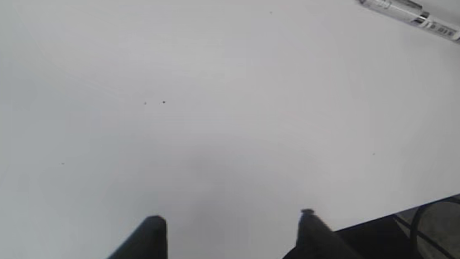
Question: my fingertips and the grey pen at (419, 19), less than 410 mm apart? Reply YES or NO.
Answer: YES

